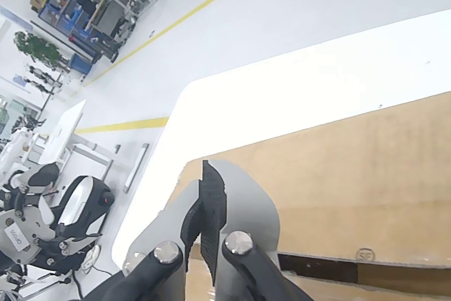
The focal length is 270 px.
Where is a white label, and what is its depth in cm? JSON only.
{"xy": [17, 237], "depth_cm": 34.8}
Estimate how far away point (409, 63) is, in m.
0.351
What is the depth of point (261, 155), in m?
0.258
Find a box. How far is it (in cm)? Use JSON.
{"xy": [424, 215], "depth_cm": 14.1}
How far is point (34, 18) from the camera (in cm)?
563.7
